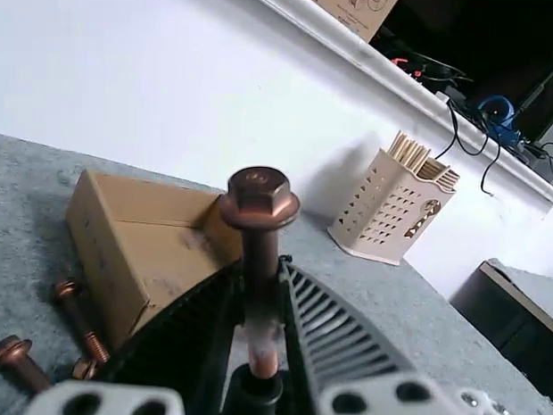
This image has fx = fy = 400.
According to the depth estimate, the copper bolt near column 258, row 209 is 0.108 m from the camera.
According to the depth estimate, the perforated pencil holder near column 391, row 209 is 0.647 m from the camera.
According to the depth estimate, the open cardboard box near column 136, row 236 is 0.380 m from the camera.
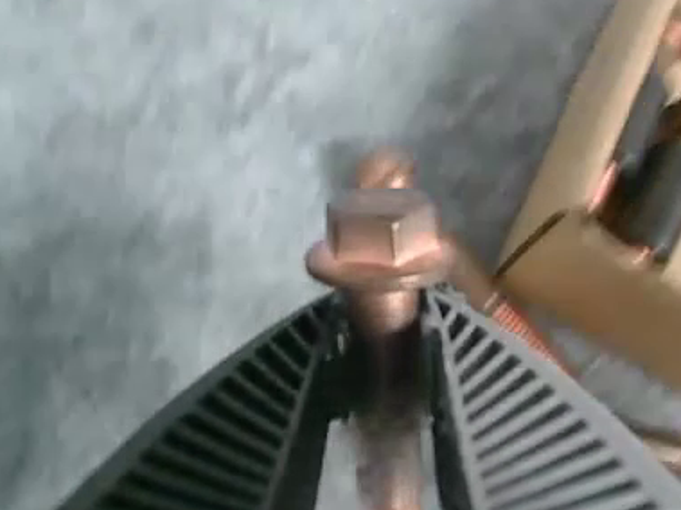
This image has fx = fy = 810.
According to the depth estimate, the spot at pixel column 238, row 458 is 0.097 m from the camera.
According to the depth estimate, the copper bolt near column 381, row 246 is 0.108 m from the camera.
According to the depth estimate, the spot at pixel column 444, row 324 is 0.114 m from the camera.
